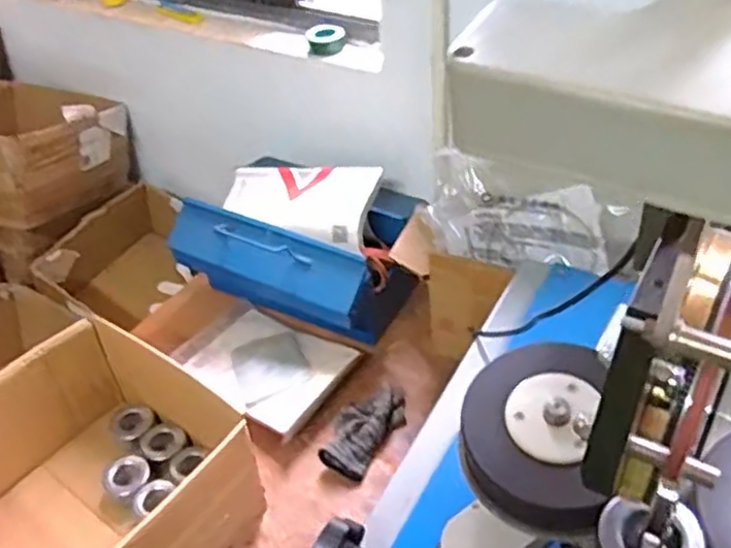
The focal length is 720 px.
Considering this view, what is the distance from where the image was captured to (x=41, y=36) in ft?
4.94

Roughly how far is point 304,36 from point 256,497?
0.73m

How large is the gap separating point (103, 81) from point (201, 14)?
12.92 inches

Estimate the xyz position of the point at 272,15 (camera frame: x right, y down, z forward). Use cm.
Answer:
(-16.3, -45.4, 125.9)

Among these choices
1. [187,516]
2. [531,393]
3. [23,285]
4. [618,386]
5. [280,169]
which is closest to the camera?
[618,386]

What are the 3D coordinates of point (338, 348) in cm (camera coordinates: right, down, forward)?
(-4.1, 11.3, 109.0)

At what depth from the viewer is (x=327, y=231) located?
1.08 meters

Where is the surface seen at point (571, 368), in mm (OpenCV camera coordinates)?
(151, 70, 526)

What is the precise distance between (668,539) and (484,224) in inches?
23.80

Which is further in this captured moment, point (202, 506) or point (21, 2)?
point (21, 2)

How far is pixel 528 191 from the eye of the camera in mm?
982

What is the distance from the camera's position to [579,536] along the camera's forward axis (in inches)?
19.06

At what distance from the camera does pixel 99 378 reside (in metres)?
1.02

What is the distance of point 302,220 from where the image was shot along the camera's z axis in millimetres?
1153

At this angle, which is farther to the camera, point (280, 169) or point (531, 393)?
point (280, 169)

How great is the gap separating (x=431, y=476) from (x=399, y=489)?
0.04 m

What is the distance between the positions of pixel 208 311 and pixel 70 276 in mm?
418

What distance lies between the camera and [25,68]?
5.101 feet

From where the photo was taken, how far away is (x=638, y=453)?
1.338ft

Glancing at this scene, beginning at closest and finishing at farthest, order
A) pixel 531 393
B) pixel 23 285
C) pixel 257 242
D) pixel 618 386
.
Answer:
pixel 618 386
pixel 531 393
pixel 257 242
pixel 23 285

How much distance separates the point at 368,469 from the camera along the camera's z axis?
989mm

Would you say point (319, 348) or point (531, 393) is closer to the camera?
point (531, 393)
